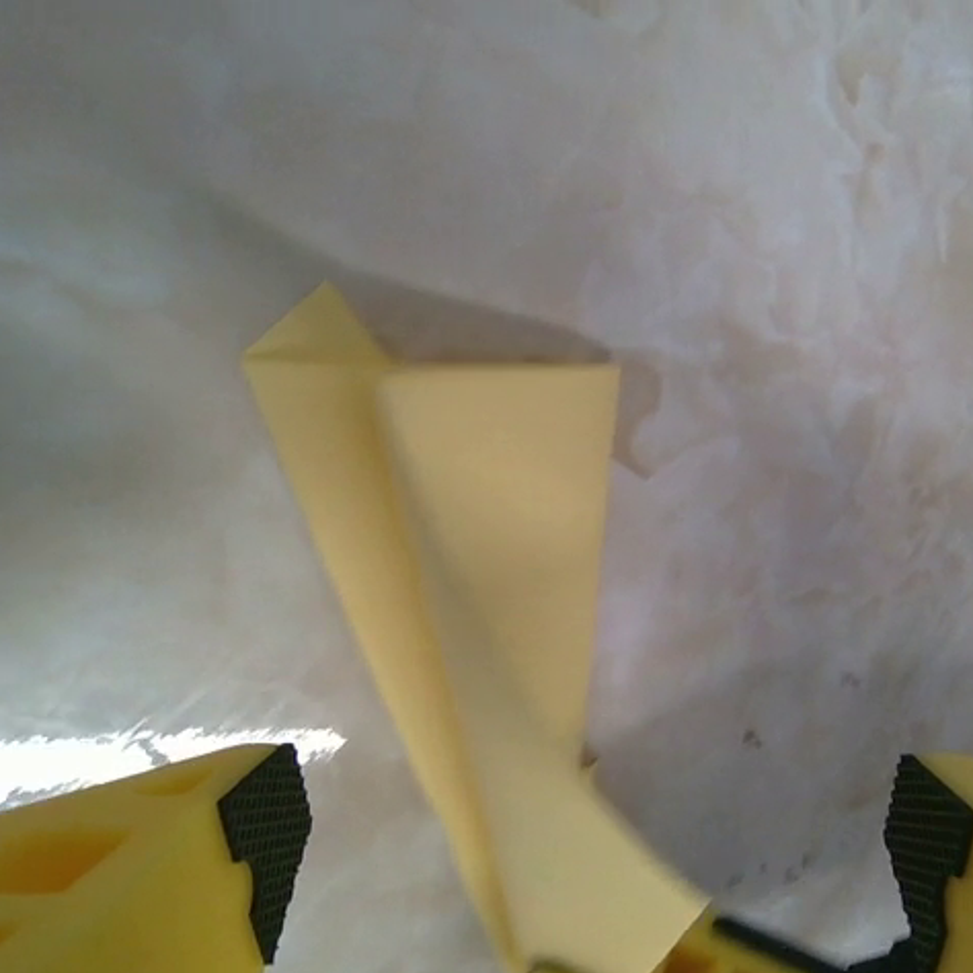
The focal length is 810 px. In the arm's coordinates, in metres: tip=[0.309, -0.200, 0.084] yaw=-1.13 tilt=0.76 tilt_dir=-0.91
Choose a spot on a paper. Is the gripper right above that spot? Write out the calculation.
Paper: pixel (448, 485)
Spot straight below the gripper: (330, 598)
Error right in the picture ≈ 0.022 m
Error up in the picture ≈ 0.017 m
Picture right, in the arm's axes = (cos(yaw), sin(yaw)) = (cos(-1.13), sin(-1.13)) = (0.427, -0.904)
Picture up, in the arm's axes = (-sin(yaw), cos(yaw)) = (0.904, 0.427)
Move = error right × picture right + error up × picture up = 0.022 × (0.427, -0.904) + 0.017 × (0.904, 0.427) = (0.025, -0.013) m
Goal = tip + move = (0.309, -0.200) + (0.025, -0.013) = (0.334, -0.213) m
Length of the move = √(0.025² + (-0.013)²) = 0.028 m
Lined up (within 0.02 m)? 0.028 ≥ 0.02, so no
